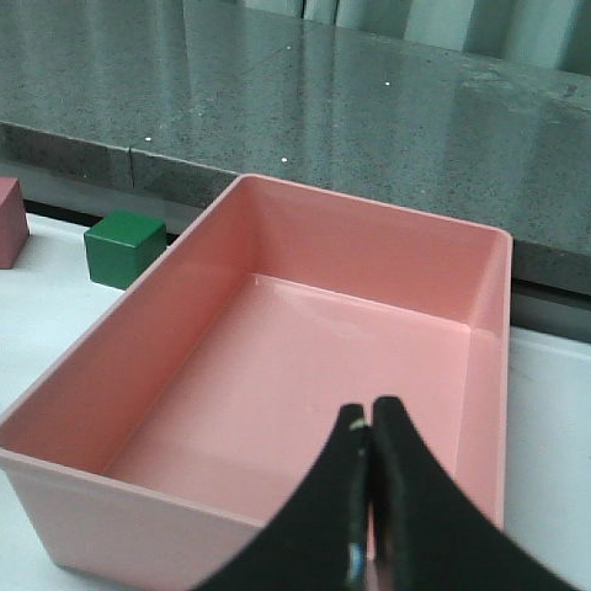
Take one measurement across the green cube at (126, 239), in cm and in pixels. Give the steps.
True span ≈ 7.4 cm
Edges: (90, 276), (150, 216)
Span in the image = √((150 − 90)² + (276 − 216)²) = 85 px
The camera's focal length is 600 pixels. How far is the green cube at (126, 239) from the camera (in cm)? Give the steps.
Depth = focal length × true span ÷ span in the image = 600 × 7.4 ÷ 85 = 52.2 cm
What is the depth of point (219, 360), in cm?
47.2
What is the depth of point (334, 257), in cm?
54.4
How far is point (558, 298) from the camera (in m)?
0.543
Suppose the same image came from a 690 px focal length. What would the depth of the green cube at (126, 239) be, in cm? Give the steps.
Depth = focal length × true span ÷ span in the image = 690 × 7.4 ÷ 85 = 60.1 cm
